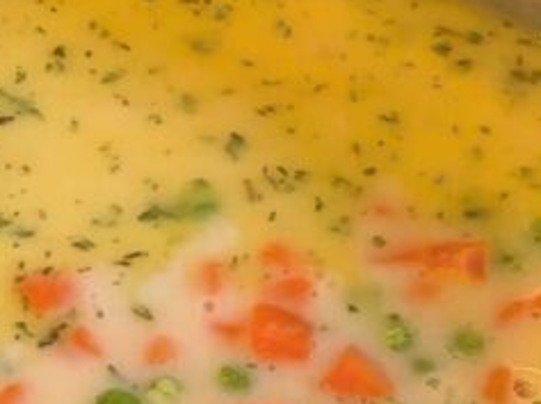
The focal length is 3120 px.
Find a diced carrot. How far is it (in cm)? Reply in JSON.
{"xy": [443, 261], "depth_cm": 55.7}
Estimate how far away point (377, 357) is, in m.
0.544
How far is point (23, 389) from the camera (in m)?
0.535
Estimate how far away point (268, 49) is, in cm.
59.3
